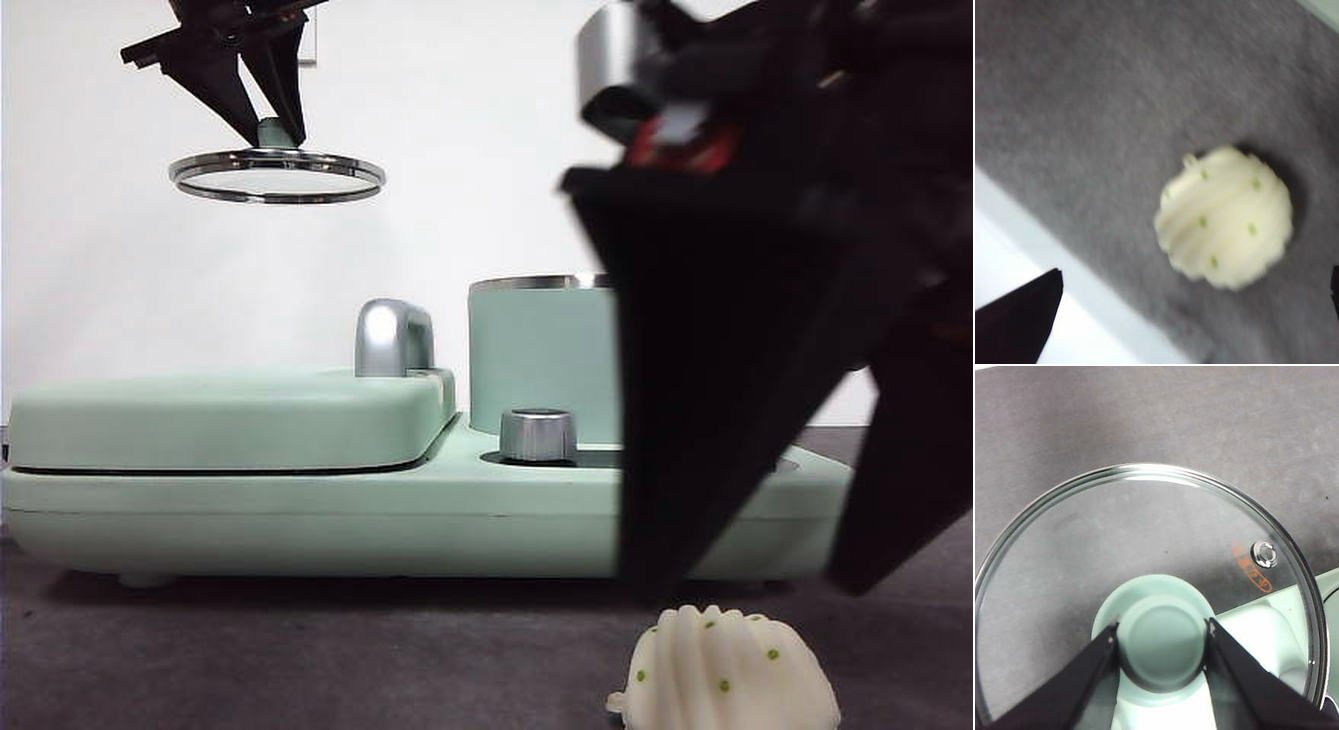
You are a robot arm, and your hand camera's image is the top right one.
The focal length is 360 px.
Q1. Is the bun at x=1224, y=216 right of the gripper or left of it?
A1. right

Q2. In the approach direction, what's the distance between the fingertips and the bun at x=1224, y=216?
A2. 2.7cm

